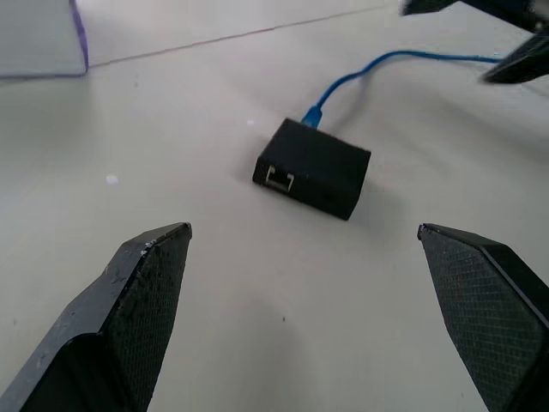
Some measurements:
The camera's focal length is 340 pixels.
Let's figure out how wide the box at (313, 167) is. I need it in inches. 2.1in
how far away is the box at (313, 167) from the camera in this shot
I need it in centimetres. 17.8cm
